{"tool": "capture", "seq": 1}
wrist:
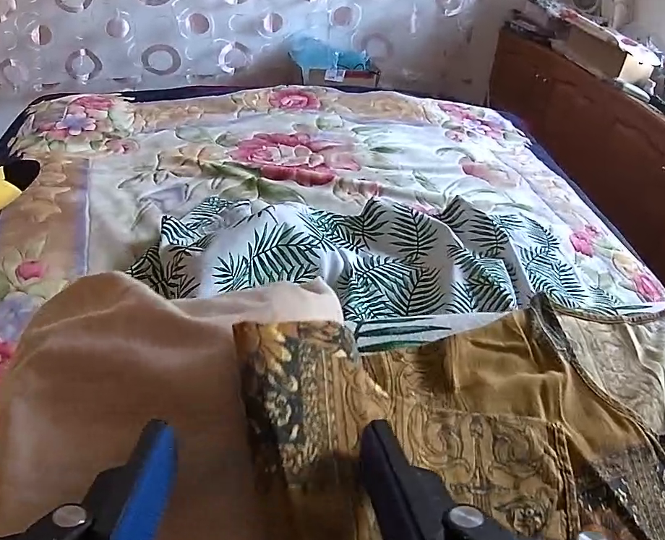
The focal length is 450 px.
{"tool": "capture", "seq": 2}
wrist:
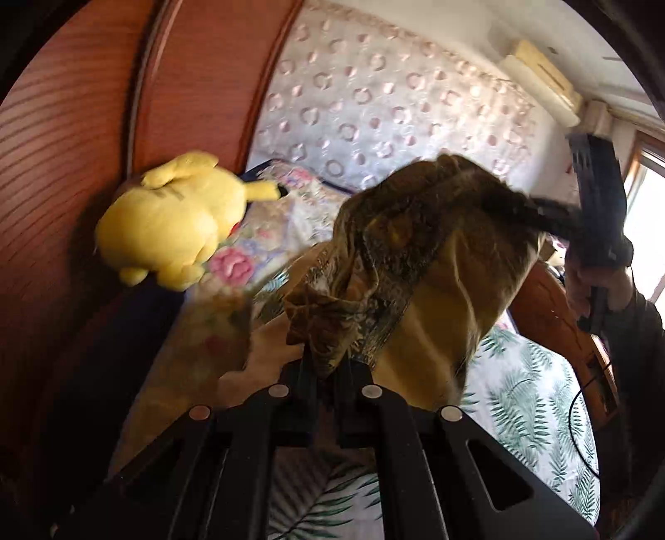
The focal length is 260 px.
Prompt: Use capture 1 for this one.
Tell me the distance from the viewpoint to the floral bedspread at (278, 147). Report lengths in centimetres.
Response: 93.7

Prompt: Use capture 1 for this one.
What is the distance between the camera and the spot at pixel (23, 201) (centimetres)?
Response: 62.8

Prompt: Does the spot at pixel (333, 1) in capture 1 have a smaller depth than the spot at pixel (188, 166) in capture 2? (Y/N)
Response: N

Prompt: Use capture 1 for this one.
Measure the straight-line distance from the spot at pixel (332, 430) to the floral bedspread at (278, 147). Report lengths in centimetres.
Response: 88.4

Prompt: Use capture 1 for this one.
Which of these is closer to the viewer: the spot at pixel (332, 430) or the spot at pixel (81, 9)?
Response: spot at pixel (332, 430)

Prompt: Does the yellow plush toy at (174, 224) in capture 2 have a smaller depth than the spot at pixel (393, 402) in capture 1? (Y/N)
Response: N

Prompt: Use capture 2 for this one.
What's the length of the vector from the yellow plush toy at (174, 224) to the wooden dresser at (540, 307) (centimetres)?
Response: 200.0

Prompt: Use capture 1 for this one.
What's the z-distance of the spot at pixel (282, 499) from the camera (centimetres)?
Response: 9.9

